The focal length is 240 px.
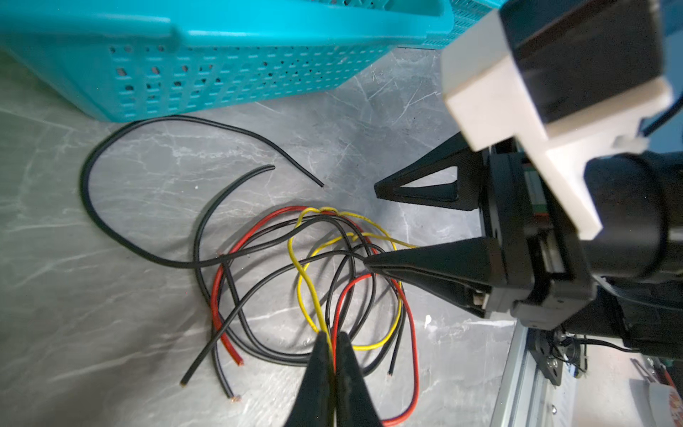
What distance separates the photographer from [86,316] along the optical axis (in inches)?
4.46

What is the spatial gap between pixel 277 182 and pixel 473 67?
0.14m

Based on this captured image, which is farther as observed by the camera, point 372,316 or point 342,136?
point 342,136

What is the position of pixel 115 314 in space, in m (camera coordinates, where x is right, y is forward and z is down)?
(-0.109, 0.119, 0.049)

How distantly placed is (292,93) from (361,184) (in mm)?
95

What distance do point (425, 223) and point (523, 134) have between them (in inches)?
7.58

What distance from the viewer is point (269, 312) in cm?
15.7

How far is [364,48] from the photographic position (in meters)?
0.16

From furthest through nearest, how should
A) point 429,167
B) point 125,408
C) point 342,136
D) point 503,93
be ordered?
1. point 342,136
2. point 429,167
3. point 125,408
4. point 503,93

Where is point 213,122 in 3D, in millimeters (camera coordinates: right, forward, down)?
(-84, 166, -56)

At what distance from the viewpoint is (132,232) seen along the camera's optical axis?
13.0 cm

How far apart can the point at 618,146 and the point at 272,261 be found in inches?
6.69

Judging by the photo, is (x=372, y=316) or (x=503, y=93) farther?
(x=372, y=316)

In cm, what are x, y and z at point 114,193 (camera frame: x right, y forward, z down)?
(-12.0, 13.0, -0.8)

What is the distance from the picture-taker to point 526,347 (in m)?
0.31

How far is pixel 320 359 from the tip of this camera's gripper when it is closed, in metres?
0.02

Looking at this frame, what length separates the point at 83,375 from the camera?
10.8 cm

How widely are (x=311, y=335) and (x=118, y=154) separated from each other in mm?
158

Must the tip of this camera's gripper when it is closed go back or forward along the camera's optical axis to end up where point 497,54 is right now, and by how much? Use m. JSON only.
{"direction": "back", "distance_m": 0.027}

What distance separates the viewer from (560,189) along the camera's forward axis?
8.9 cm

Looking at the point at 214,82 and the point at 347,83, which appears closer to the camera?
the point at 214,82

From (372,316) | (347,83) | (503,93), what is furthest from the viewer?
(347,83)

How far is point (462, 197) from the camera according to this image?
18.2cm

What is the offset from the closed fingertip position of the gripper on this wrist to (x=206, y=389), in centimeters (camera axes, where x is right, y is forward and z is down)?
(-6.9, 3.5, 4.1)

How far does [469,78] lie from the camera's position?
0.238 feet

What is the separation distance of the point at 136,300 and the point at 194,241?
3.7cm

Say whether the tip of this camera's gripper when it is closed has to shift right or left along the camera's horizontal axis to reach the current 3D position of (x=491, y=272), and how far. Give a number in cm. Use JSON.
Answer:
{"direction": "right", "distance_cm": 7.4}
